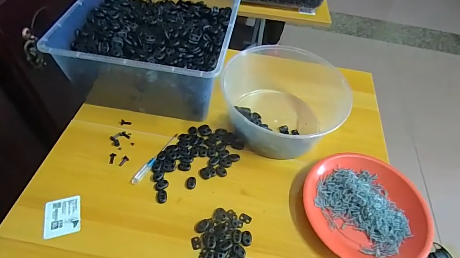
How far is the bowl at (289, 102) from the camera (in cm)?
56.4
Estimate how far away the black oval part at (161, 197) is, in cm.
47.9
